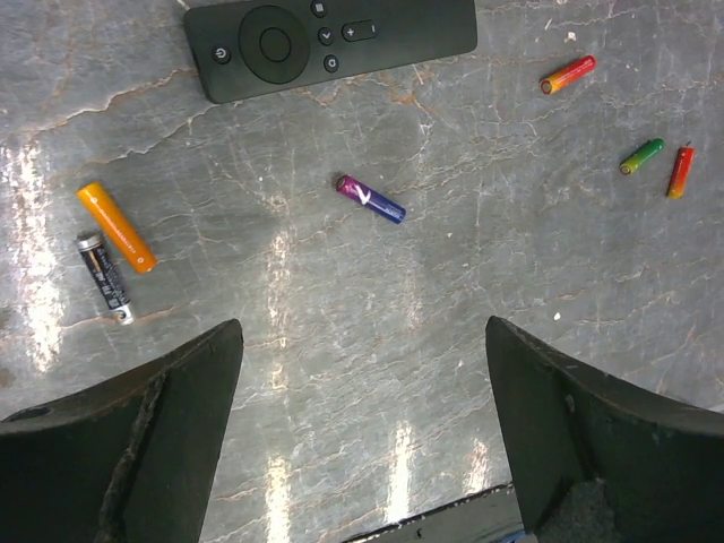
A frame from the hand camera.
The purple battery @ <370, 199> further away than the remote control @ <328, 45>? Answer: yes
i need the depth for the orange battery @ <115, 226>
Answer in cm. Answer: I'd say 18.9 centimeters.
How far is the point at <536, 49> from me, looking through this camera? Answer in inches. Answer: Around 11.0 inches.
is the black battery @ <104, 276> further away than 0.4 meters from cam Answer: no
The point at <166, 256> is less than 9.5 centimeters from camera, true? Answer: no
